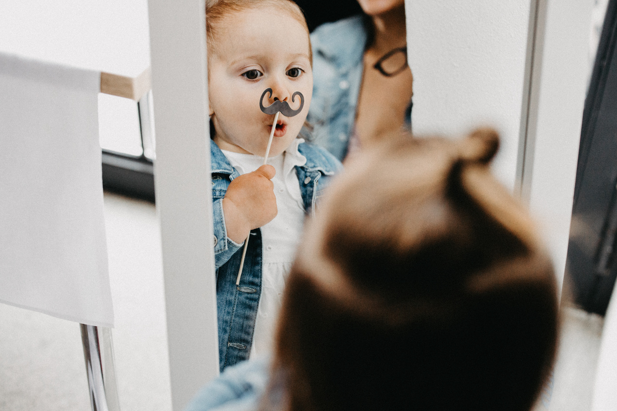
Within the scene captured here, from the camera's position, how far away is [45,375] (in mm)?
1652

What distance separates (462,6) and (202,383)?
615mm

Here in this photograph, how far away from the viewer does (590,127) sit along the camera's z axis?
53.5 inches

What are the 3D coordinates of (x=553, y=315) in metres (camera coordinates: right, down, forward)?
(0.17, 0.08, 0.38)

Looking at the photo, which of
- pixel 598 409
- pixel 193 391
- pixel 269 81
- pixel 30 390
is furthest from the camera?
pixel 30 390

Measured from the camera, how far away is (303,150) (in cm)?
70

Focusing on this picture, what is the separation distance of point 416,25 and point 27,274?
0.61 metres

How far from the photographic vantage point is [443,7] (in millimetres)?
687

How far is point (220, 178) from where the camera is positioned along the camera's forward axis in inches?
26.8

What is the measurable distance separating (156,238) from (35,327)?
0.52 meters

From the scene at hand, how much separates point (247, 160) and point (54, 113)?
235 millimetres

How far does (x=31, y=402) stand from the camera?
5.15 ft

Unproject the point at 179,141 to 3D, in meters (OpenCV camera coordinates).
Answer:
(-0.15, -0.08, 0.66)

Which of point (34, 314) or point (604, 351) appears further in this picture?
point (34, 314)

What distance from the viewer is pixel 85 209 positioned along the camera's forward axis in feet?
2.31

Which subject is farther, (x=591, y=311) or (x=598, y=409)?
(x=591, y=311)

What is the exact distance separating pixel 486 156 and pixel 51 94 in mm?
499

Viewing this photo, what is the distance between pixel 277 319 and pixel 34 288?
49cm

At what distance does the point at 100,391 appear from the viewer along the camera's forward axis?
0.86 metres

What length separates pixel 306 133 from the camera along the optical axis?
2.27ft

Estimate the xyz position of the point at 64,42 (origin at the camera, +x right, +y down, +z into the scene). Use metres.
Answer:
(-0.30, -0.20, 0.68)

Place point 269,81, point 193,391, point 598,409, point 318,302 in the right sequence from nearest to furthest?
1. point 318,302
2. point 269,81
3. point 193,391
4. point 598,409
